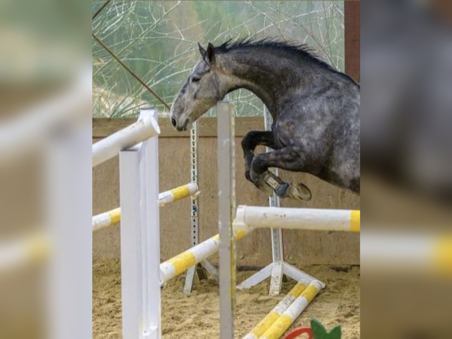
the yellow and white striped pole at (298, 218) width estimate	0.1 meters
